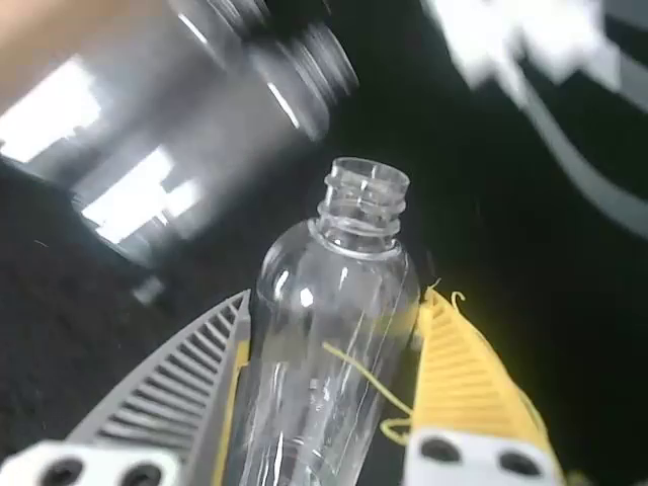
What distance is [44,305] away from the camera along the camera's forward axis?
0.224 metres

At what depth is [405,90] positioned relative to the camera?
7.71 inches

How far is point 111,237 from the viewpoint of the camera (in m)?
0.217

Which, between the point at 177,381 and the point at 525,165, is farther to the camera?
the point at 525,165

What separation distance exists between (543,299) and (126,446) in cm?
17.2

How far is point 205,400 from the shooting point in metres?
0.091

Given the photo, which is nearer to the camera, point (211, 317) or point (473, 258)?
point (211, 317)

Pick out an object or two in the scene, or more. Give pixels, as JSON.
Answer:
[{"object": "clear uncapped bottle", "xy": [339, 274]}]

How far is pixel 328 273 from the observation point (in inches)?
4.38

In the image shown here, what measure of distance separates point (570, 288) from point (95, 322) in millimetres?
212

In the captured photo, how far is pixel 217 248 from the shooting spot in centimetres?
21.1

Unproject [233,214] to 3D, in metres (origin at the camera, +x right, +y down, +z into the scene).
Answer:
(-0.035, -0.010, 0.209)

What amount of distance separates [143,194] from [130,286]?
1.71 inches

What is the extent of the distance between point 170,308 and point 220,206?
0.054 m

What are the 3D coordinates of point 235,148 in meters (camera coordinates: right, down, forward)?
(-0.034, -0.039, 0.204)

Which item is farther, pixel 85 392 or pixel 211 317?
pixel 85 392

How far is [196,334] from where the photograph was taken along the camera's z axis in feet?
0.354

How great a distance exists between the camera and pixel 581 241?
0.619 feet
